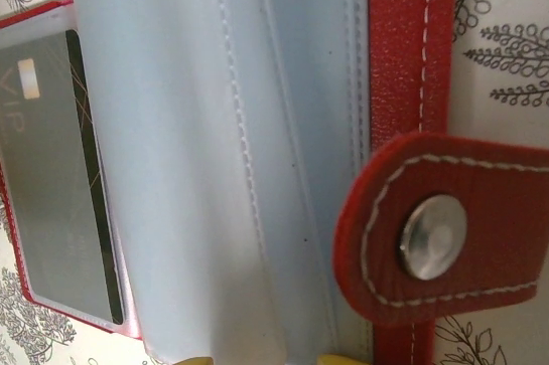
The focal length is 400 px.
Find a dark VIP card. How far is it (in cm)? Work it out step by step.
Pixel: (56, 184)
Opposite edges: (28, 41), (74, 308)
Size in the image = √((74 - 28)² + (308 - 41)²) = 271 px
Physical size ≈ 8.6 cm
Distance = focal length × physical size / size in the image = 400 × 8.6 / 271 = 12.7 cm
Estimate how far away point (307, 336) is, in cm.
9.2
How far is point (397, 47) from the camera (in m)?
0.066
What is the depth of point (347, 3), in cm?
6.8
